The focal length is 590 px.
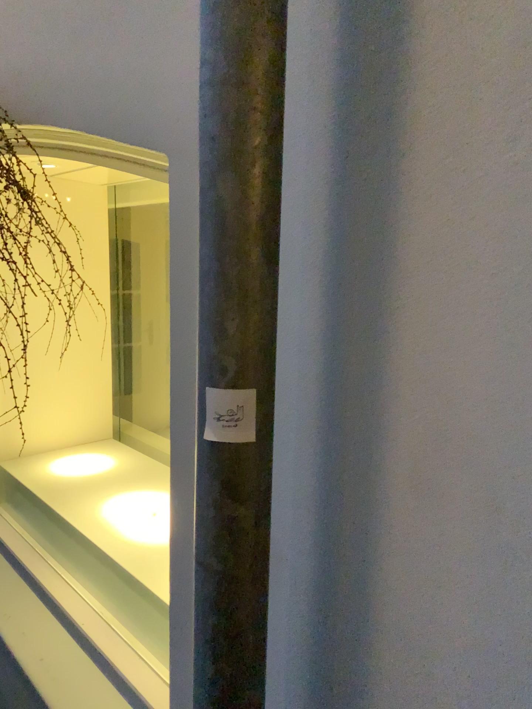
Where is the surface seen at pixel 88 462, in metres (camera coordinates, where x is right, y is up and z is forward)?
(-0.66, -0.43, 2.19)

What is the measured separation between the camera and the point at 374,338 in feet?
1.94

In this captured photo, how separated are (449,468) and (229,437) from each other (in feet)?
0.66

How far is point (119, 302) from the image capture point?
223cm

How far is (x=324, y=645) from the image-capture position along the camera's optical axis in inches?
26.5

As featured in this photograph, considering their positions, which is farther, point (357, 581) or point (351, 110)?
point (357, 581)

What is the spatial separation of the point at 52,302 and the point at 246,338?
0.78 metres

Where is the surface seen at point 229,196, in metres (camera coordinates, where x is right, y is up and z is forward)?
(-0.03, 0.13, 0.51)

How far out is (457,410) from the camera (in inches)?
20.7

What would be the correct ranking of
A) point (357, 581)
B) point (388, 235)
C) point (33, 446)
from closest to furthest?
point (388, 235) < point (357, 581) < point (33, 446)

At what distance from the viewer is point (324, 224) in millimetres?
625

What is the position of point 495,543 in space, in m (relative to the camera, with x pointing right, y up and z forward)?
(0.20, -0.17, 0.50)

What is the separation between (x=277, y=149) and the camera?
666 millimetres

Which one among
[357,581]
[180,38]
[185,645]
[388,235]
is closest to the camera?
[388,235]

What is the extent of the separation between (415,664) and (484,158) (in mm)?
480

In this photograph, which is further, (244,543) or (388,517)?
(388,517)

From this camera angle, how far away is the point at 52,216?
124 centimetres

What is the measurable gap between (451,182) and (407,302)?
113 millimetres

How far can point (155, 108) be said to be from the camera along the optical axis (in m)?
0.86

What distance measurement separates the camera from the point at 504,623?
1.66ft

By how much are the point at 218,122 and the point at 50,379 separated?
1887mm

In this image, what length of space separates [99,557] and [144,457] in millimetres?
660

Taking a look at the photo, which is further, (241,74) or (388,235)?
(388,235)
